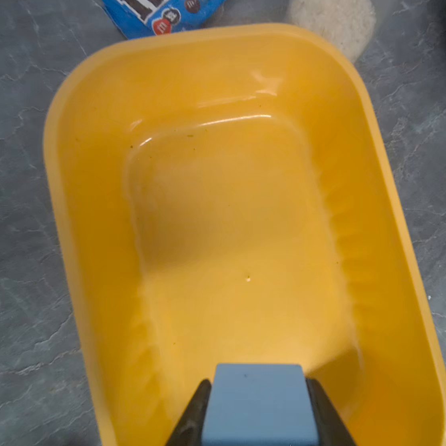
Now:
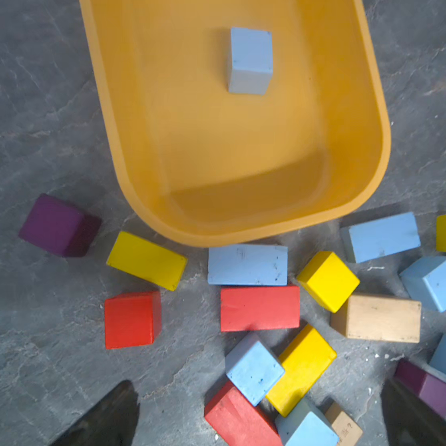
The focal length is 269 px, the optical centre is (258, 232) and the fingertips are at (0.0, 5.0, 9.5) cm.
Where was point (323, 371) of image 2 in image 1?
out of view
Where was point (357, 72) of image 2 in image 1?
[403, 309]
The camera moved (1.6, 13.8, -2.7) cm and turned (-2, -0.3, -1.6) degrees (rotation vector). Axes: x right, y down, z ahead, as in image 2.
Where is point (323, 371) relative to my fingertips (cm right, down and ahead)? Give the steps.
Match in image 1: out of view, so can't triangulate
Depth by eye ≈ 20.5 cm
Right of the camera ≈ 4.9 cm
Down from the camera ≈ 9.9 cm
Offset = (right, down, depth) - fingertips = (4.9, 9.9, 20.5) - (0.0, 5.0, 9.5) = (4.9, 4.9, 11.0) cm
Is that point where the fingertips would close? no
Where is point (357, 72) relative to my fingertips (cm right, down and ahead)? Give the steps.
Match in image 1: (403, 309)
Lens distortion: small
Without the rotation = (403, 309) rotated by (2, 0.3, 1.6) degrees = (401, 303)
Shift in y = 303 - 72 = 231 px
Pixels from centre = 303 - 232 = 71 px
Depth = (focal length * move down - pixels from centre * move ahead) / shift = (269 * 13.8 - 71 * (-2.7)) / 231 = (3712.2 - (-191.7)) / 231 = 3903.9 / 231 = 16.9 cm
Right of the camera ≈ 6.3 cm
Down from the camera ≈ -9.5 cm
Offset = (right, down, depth) - fingertips = (6.3, -9.5, 16.9) - (0.0, 5.0, 9.5) = (6.3, -14.5, 7.4) cm
Is that point where the fingertips would close? no
